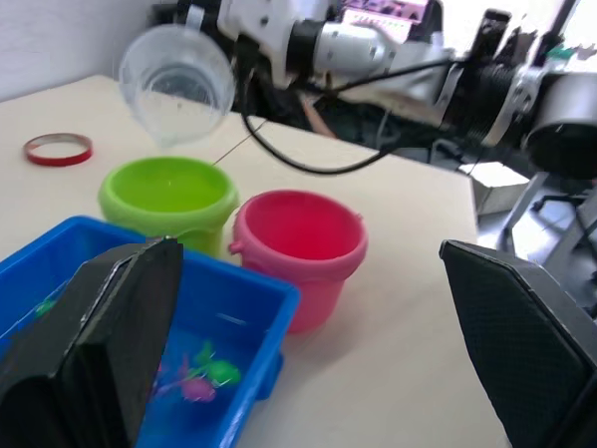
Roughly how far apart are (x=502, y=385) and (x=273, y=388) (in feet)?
0.828

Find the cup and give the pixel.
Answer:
[177,83]

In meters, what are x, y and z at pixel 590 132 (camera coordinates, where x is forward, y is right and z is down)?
(0.295, 0.224, -0.071)

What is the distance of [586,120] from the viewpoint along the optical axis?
0.961ft

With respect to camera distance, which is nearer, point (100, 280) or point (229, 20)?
point (100, 280)

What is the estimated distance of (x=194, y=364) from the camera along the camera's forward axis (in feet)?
0.957

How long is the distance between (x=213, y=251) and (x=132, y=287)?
1.017 feet

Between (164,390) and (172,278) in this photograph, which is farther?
(164,390)

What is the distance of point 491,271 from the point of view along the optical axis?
0.078 meters

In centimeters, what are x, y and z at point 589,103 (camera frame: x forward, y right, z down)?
(29.7, 22.5, -9.3)

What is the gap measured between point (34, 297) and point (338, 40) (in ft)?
1.052

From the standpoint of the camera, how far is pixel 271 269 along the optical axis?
30.9 cm

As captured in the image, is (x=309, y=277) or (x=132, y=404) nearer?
(x=132, y=404)

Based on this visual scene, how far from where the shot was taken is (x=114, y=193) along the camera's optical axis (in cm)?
35.3

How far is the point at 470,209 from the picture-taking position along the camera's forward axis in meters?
0.624

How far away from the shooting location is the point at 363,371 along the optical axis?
33.1cm

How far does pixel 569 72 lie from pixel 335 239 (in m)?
0.244

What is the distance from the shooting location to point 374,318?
0.386 m
